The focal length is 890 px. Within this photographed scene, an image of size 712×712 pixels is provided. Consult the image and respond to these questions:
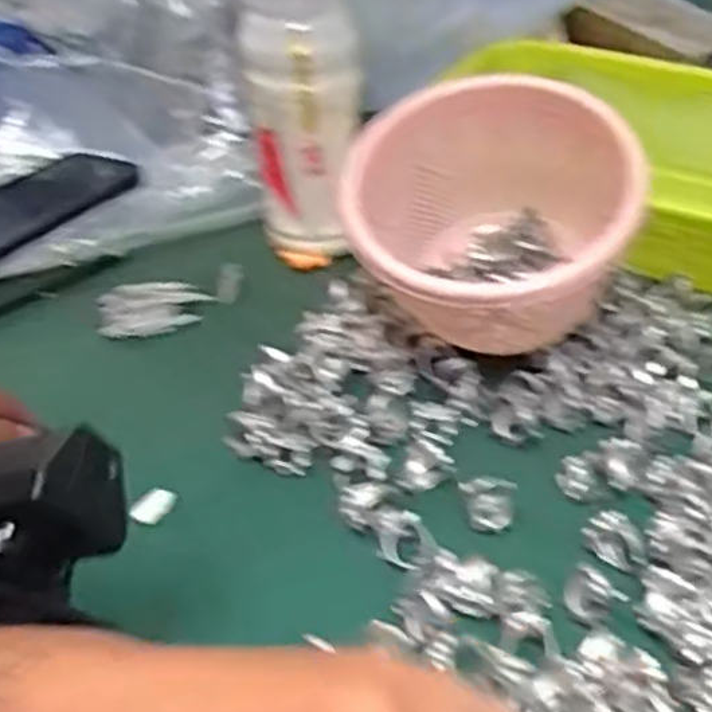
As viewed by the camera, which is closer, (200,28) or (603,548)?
(603,548)

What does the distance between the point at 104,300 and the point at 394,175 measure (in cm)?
19.9

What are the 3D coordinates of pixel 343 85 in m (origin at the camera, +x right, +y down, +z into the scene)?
(-0.004, -0.155, 0.548)

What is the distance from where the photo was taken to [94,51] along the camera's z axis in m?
0.728

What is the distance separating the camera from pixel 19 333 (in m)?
0.577

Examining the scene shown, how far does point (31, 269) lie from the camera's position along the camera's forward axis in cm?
61.1

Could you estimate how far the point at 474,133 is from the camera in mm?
498

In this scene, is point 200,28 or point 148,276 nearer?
point 148,276

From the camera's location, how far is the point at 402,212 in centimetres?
51.3

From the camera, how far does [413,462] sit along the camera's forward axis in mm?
425

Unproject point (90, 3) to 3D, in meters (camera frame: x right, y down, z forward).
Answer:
(-0.195, -0.264, 0.758)

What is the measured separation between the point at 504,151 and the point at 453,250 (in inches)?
2.54

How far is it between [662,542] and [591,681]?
3.21 inches

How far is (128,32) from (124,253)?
7.32 inches

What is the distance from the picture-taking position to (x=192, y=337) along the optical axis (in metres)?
0.574

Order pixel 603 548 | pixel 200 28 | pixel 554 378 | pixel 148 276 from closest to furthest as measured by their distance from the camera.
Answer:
pixel 603 548
pixel 554 378
pixel 148 276
pixel 200 28

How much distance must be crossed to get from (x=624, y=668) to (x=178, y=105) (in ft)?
1.907

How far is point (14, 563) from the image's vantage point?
23.6 centimetres

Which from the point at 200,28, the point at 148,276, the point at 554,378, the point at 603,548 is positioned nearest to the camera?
the point at 603,548

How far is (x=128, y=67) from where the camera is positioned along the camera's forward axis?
724 millimetres

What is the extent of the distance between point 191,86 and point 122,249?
0.584ft

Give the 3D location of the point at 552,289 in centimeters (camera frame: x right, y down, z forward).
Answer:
(9.2, -3.0, 40.6)
